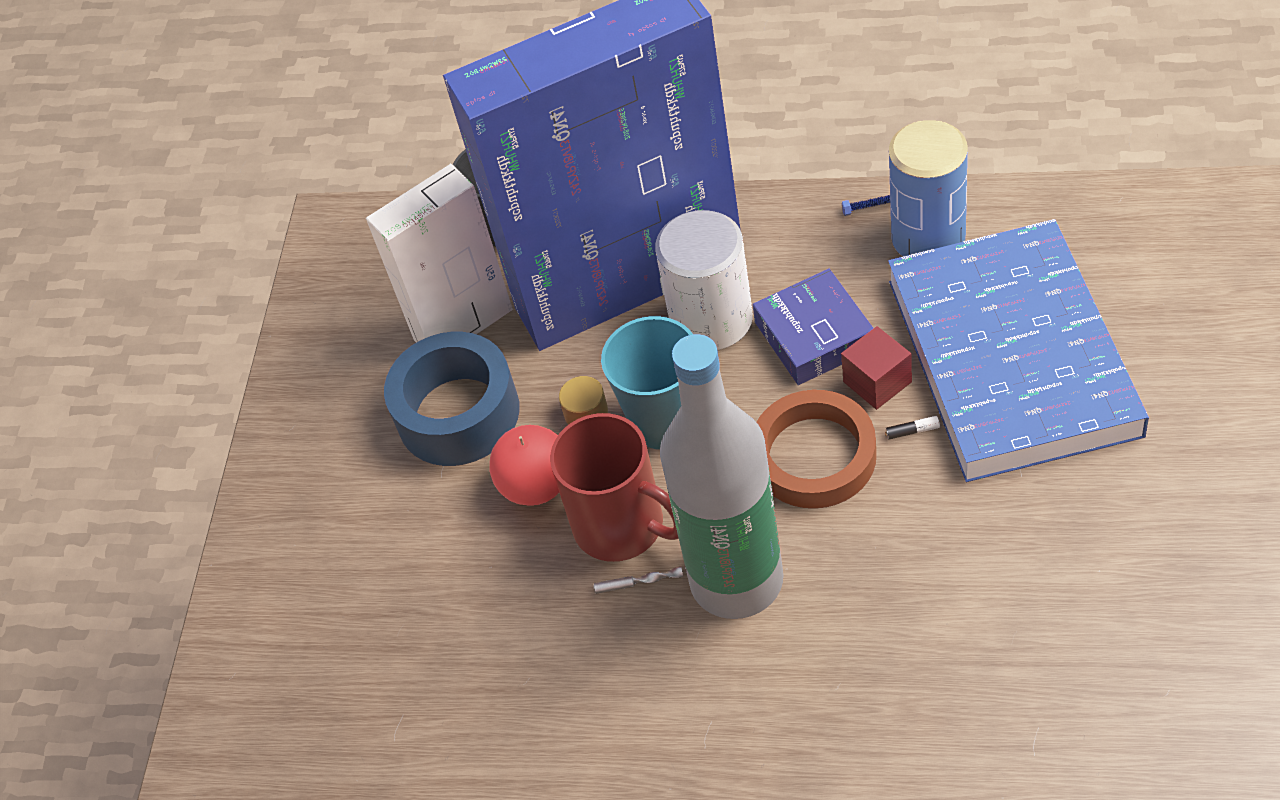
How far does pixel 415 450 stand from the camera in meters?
1.507

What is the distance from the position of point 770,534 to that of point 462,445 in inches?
12.02

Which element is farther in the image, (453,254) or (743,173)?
(743,173)

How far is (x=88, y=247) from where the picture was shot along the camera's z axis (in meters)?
2.782

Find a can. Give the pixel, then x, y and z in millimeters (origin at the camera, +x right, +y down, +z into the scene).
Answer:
[927,186], at (242, -180, 1477)

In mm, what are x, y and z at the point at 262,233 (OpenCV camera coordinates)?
(-592, -261, 2748)

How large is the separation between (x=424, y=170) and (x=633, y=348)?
1394mm

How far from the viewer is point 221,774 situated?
1.367 m

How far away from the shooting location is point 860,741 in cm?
131.0

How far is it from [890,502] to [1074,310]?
0.232 m

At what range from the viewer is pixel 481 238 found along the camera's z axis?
151.1 cm

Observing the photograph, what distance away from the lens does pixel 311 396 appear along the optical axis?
1.573m

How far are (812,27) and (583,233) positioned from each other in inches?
58.38

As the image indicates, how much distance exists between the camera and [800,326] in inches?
59.38

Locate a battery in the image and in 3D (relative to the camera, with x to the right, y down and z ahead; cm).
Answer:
[912,427], at (22.6, 2.3, 145.5)

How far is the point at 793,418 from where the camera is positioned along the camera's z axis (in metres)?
1.479

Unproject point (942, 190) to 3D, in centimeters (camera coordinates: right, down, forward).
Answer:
(25.6, -17.7, 148.2)

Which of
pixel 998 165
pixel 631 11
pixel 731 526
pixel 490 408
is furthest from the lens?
pixel 998 165

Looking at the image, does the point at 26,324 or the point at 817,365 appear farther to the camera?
the point at 26,324
